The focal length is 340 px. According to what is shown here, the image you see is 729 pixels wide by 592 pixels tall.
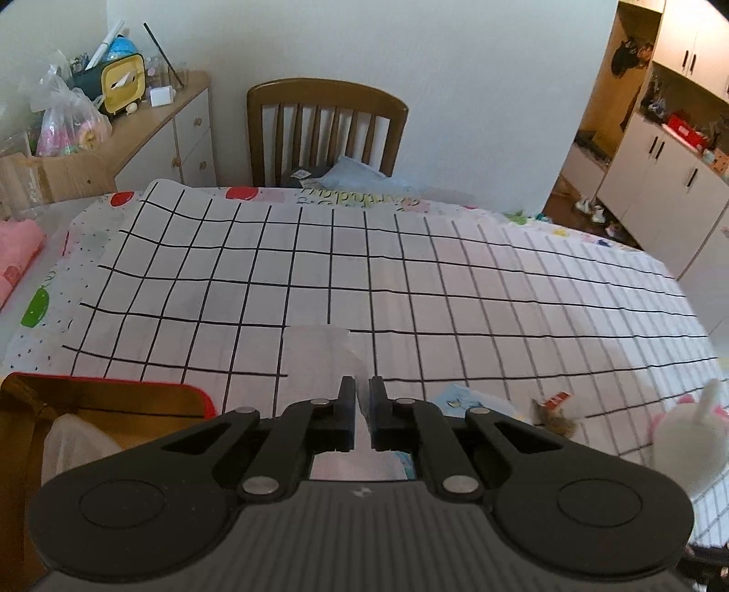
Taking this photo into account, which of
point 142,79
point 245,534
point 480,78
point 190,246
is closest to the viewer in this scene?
point 245,534

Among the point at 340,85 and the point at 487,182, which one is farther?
the point at 487,182

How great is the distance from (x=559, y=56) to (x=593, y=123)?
6.681 feet

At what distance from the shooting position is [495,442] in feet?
0.241

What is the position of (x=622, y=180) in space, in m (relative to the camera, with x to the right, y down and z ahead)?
(1.883, -0.887, 1.809)

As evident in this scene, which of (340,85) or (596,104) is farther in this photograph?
(596,104)

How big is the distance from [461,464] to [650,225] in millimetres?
2522

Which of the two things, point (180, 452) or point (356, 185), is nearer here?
point (180, 452)

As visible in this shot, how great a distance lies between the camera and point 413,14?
0.698 m

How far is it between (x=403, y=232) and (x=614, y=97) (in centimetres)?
291.8

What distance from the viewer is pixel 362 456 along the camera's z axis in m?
0.213

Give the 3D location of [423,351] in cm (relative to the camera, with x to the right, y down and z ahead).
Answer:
(5.4, 4.1, 28.9)

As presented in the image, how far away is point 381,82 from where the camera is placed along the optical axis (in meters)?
0.863

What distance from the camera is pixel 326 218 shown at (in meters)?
0.391

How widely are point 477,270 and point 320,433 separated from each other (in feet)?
1.052

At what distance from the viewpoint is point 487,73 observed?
2.761 ft

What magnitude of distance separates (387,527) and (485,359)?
26.7cm

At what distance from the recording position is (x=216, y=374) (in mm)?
248

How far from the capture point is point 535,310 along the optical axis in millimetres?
340

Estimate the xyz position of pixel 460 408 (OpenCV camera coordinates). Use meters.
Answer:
(0.074, 0.078, 0.238)

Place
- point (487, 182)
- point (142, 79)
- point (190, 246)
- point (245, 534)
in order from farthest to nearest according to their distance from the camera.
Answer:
point (487, 182), point (142, 79), point (190, 246), point (245, 534)

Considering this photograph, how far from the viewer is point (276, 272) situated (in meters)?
0.325

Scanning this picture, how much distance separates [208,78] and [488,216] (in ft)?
2.880
